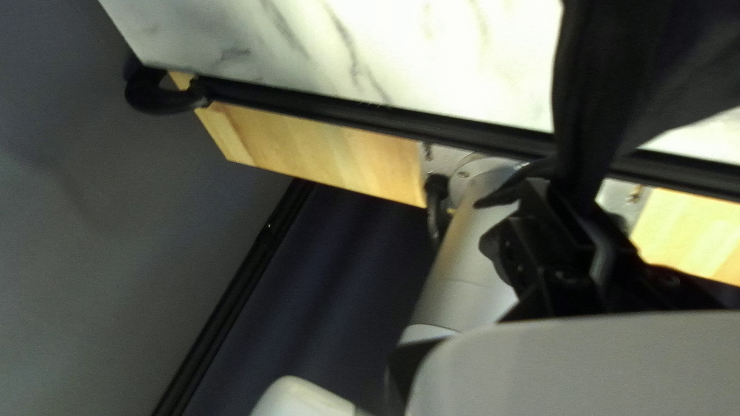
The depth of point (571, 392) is 67 mm.
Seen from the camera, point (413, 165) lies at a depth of 472 mm.
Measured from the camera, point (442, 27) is 320 mm away.
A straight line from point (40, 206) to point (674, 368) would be 537 mm long.
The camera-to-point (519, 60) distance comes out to 316 mm.
